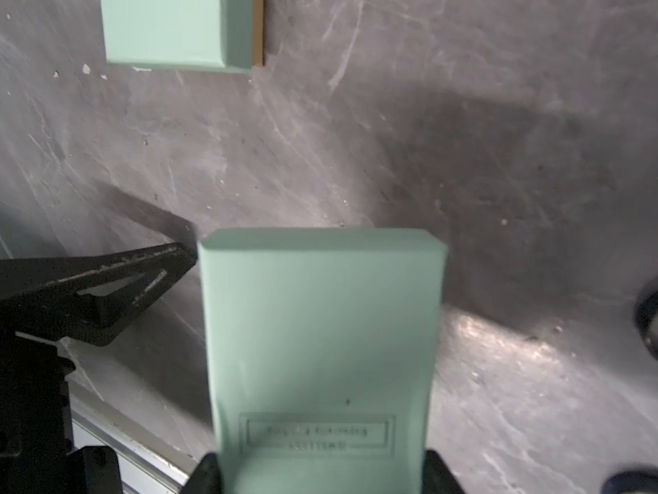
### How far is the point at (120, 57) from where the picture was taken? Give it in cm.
Approx. 13.0 centimetres

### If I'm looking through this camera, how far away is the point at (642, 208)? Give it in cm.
Approx. 11.2 centimetres

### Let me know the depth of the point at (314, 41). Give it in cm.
Approx. 13.3 centimetres

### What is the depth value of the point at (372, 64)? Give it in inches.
Approx. 5.0 inches

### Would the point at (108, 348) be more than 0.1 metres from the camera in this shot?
Yes

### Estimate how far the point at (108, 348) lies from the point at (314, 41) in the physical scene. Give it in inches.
Approx. 7.6 inches

